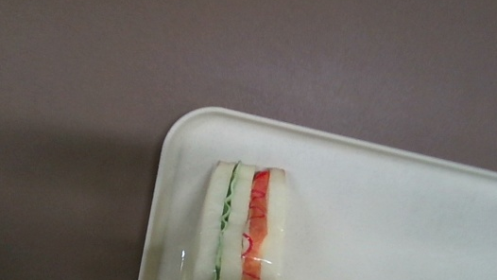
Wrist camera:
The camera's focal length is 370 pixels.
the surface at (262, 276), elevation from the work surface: 6.4 centimetres
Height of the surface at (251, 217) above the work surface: 4.4 centimetres
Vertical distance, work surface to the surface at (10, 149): 0.0 centimetres
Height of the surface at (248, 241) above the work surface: 5.5 centimetres
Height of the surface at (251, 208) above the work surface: 3.8 centimetres
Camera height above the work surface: 26.0 centimetres
